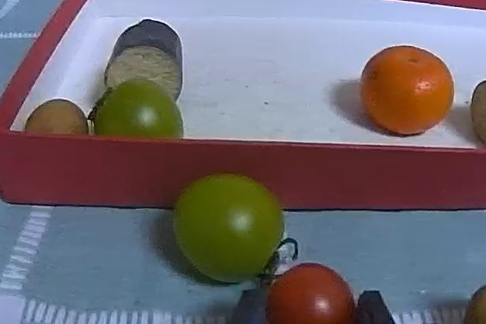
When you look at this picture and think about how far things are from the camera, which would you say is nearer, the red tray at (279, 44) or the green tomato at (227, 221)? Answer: green tomato
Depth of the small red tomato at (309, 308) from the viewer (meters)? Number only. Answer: 0.144
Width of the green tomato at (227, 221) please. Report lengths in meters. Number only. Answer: 0.034
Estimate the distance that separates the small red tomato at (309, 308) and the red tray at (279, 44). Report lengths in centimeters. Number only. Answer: 20.8
